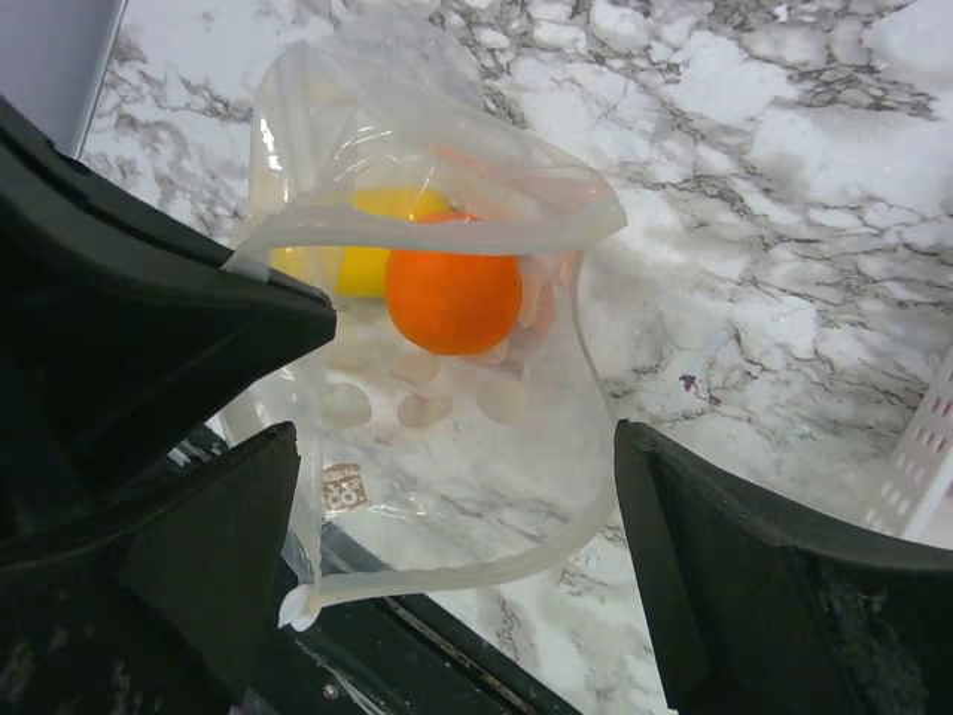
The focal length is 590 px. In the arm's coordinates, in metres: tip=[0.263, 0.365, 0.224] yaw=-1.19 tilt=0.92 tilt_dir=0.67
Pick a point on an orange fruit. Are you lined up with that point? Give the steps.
Orange fruit: at (454, 304)
Where the gripper would land if it went straight down: (600, 394)
Gap right in the picture ≈ -0.056 m
Gap up in the picture ≈ 0.048 m
Picture right, in the arm's axes = (cos(yaw), sin(yaw)) = (cos(-1.19), sin(-1.19)) = (0.372, -0.928)
Picture up, in the arm's axes = (-sin(yaw), cos(yaw)) = (0.928, 0.372)
Move = gap right × picture right + gap up × picture up = -0.056 × (0.372, -0.928) + 0.048 × (0.928, 0.372) = (0.024, 0.070) m
New position = tip + move = (0.263, 0.365) + (0.024, 0.070) = (0.287, 0.435) m
Length of the move = √(0.024² + 0.070²) = 0.074 m
Lined up (within 0.02 m)? 0.074 ≥ 0.02, so no
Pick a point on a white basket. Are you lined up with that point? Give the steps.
White basket: at (901, 502)
Where the gripper would land if it went straight down: (600, 394)
Gap right in the picture ≈ 0.136 m
Gap up in the picture ≈ -0.044 m
Picture right, in the arm's axes = (cos(yaw), sin(yaw)) = (cos(-1.19), sin(-1.19)) = (0.372, -0.928)
Picture up, in the arm's axes = (-sin(yaw), cos(yaw)) = (0.928, 0.372)
Move = gap right × picture right + gap up × picture up = 0.136 × (0.372, -0.928) + (-0.044) × (0.928, 0.372) = (0.010, -0.143) m
New position = tip + move = (0.263, 0.365) + (0.010, -0.143) = (0.273, 0.222) m
Length of the move = √(0.010² + (-0.143)²) = 0.143 m
Lined up (within 0.02 m)? 0.143 ≥ 0.02, so no
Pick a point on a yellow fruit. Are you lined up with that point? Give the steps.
Yellow fruit: at (362, 274)
Where the gripper would land if it went straight down: (600, 394)
Gap right in the picture ≈ -0.130 m
Gap up in the picture ≈ 0.073 m
Picture right, in the arm's axes = (cos(yaw), sin(yaw)) = (cos(-1.19), sin(-1.19)) = (0.372, -0.928)
Picture up, in the arm's axes = (-sin(yaw), cos(yaw)) = (0.928, 0.372)
Move = gap right × picture right + gap up × picture up = -0.130 × (0.372, -0.928) + 0.073 × (0.928, 0.372) = (0.019, 0.148) m
New position = tip + move = (0.263, 0.365) + (0.019, 0.148) = (0.282, 0.513) m
Length of the move = √(0.019² + 0.148²) = 0.149 m
Lined up (within 0.02 m)? 0.149 ≥ 0.02, so no
